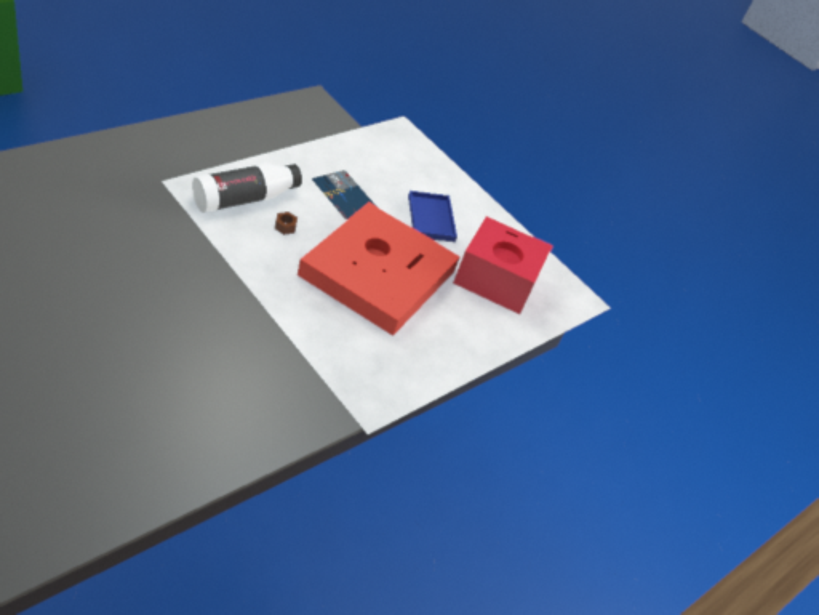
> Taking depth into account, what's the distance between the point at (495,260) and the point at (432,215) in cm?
15.0 centimeters
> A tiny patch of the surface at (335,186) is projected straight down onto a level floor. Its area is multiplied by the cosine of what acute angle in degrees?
0 degrees
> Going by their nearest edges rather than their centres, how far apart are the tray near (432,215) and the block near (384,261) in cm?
1.5 centimeters
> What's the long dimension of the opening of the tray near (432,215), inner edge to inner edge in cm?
7.7 centimeters
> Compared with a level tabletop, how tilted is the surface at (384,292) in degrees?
0 degrees
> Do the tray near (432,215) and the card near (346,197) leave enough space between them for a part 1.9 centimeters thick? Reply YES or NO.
YES
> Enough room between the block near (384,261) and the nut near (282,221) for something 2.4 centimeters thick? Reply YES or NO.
YES
